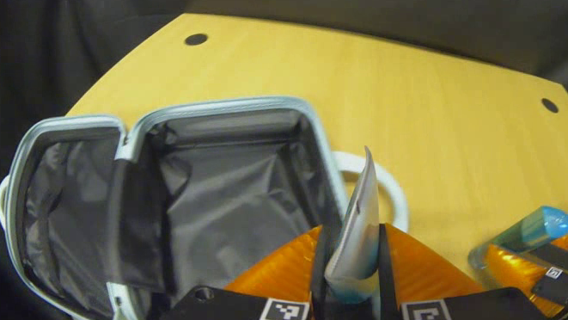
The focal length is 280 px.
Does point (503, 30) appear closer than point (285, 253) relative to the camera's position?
No

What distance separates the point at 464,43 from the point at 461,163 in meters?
0.342

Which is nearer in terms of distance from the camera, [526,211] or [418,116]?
[526,211]

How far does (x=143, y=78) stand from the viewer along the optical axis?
18.21 inches

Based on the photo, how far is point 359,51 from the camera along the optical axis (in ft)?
1.640

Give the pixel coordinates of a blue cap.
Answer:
(358, 224)

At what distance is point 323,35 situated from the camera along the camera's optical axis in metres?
0.534

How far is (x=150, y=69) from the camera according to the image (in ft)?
1.573

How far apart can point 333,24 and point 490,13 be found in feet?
1.135

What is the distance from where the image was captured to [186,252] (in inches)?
10.97

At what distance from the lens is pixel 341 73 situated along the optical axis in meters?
0.454

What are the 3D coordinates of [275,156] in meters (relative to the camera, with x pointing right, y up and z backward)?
(-0.011, 0.005, -0.340)

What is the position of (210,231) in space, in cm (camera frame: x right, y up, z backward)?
(-8.5, -9.1, -29.2)

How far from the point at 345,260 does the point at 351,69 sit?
1.440ft

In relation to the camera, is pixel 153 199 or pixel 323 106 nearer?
pixel 153 199

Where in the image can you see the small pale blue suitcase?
[66, 206]

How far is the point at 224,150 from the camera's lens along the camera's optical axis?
34.2 centimetres

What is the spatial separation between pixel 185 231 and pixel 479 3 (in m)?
0.659

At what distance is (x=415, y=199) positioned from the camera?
31.6 centimetres
